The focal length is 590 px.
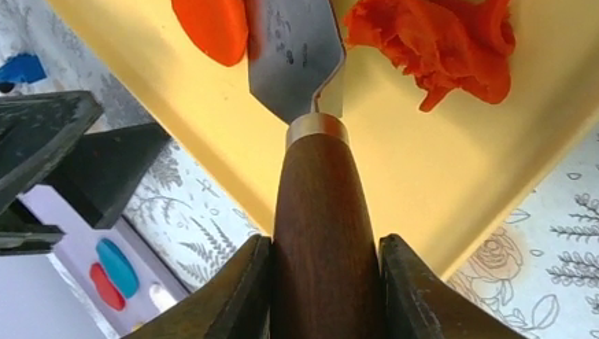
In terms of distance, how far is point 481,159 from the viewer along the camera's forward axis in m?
0.206

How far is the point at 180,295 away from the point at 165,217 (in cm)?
7.5

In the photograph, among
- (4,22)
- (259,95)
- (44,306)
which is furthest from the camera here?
(44,306)

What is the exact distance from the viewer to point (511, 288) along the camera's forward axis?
0.227m

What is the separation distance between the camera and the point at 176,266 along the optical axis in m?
0.473

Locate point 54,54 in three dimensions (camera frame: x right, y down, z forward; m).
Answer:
(-0.180, -0.085, 0.445)

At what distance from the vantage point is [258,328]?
104mm

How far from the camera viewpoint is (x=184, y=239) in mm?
437

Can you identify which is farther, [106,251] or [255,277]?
[106,251]

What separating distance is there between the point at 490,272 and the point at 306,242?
0.412 feet

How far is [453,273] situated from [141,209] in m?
0.296

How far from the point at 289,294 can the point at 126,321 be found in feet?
1.867

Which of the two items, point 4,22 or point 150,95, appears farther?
point 4,22

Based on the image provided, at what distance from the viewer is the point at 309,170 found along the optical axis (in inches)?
5.99

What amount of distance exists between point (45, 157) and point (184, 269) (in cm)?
20.7

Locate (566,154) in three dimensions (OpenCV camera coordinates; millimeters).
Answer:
(84, -5, 181)

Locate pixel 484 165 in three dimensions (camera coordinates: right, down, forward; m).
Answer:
(0.066, -0.001, 0.207)

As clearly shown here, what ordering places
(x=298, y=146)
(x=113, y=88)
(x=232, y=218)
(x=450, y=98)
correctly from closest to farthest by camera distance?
(x=298, y=146), (x=450, y=98), (x=232, y=218), (x=113, y=88)

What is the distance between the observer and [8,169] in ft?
0.918

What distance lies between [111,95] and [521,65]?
301mm

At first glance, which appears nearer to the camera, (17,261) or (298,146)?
(298,146)

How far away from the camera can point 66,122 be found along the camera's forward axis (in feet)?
0.916

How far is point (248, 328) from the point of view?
0.096m
